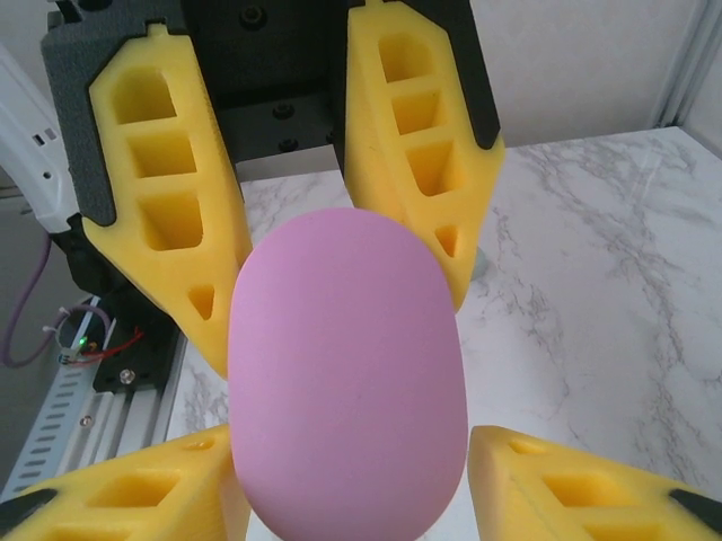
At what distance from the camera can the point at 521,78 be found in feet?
2.195

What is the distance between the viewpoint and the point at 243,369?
2.78 inches

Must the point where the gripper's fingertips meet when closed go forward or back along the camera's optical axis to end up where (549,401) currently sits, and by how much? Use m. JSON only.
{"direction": "forward", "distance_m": 0.285}

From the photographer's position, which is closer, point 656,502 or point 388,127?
point 656,502

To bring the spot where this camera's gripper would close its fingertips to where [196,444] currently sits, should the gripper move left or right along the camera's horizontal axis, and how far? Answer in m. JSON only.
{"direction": "left", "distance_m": 0.031}

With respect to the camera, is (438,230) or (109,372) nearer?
(438,230)

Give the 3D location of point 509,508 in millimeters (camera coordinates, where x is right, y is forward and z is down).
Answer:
(23, 70, 38)

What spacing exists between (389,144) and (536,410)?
1.148 ft

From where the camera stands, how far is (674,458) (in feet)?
1.104

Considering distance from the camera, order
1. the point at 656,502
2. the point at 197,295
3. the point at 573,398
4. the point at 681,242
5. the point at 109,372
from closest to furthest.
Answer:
the point at 656,502
the point at 197,295
the point at 573,398
the point at 109,372
the point at 681,242

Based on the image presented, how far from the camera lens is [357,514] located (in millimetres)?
67

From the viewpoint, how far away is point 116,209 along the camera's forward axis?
0.082 metres

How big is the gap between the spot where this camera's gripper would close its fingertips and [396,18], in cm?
9.0

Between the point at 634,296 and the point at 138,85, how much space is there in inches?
19.30

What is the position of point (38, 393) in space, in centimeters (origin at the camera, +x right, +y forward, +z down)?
(-32.2, 43.3, 12.3)

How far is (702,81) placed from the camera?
66.5cm

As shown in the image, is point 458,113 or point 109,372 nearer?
point 458,113

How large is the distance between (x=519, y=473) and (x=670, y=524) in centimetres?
1.9

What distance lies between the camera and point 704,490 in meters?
0.319

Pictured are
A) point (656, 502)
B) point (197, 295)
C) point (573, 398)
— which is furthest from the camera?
point (573, 398)

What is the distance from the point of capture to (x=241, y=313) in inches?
2.88

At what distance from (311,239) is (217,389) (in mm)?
384

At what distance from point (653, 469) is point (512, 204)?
34.2 centimetres

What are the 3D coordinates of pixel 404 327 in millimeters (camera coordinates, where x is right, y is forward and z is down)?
(7, 74, 10)

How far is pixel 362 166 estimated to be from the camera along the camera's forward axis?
0.106m

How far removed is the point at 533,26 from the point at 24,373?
763 mm

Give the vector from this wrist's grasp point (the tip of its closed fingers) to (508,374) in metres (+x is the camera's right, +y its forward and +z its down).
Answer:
(0.132, 0.308, 0.060)
